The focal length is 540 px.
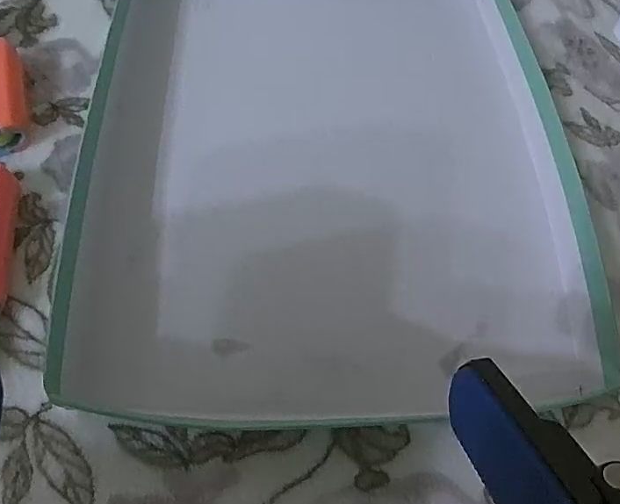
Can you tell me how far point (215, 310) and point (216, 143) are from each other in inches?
3.29

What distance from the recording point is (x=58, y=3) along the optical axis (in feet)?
0.941

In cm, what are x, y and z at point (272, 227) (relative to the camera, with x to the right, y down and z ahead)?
(-1.6, -1.1, 23.8)

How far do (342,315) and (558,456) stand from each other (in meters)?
0.150

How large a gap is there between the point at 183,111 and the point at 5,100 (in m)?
0.091

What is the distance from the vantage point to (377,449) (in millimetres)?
207

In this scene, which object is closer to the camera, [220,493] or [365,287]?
[220,493]

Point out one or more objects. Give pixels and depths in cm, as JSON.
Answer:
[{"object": "shallow teal tray", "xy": [553, 118], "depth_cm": 25.6}]

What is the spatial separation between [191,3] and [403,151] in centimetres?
15.5

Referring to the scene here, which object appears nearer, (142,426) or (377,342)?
(142,426)

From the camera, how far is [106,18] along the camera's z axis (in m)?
0.284

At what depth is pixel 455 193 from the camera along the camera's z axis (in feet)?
0.852

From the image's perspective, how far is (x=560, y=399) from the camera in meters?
0.219

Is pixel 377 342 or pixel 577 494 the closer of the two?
pixel 577 494

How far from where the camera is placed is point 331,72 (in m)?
0.282

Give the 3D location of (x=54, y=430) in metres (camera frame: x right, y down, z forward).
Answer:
(-0.098, 0.074, 0.190)

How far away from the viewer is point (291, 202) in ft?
0.804

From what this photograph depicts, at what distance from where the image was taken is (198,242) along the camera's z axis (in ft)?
0.758
